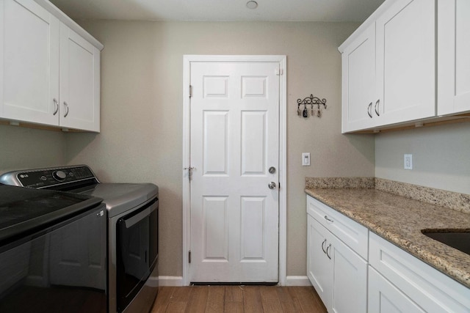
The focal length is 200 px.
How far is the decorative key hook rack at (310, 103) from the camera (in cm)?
193.8
